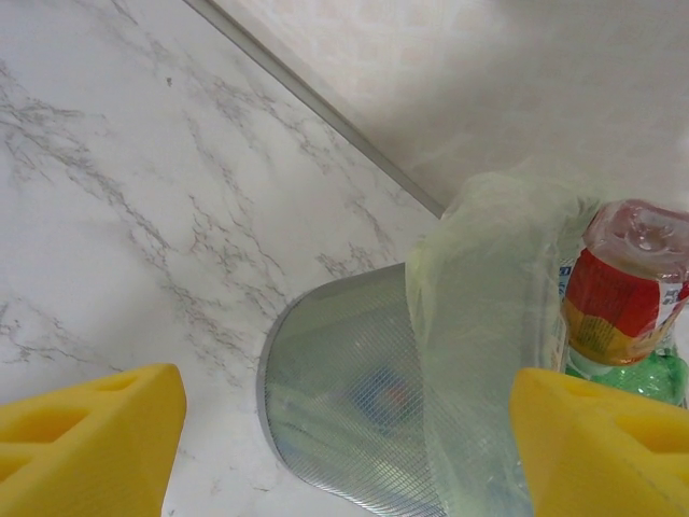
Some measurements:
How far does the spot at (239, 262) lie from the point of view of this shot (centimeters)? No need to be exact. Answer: 41 cm
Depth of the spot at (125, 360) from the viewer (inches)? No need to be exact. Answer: 13 in
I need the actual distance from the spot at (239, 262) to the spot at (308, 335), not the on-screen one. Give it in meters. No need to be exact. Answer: 0.11 m
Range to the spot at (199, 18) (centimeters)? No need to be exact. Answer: 43 cm
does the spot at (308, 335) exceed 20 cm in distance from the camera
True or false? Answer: true
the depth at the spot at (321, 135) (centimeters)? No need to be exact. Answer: 52 cm
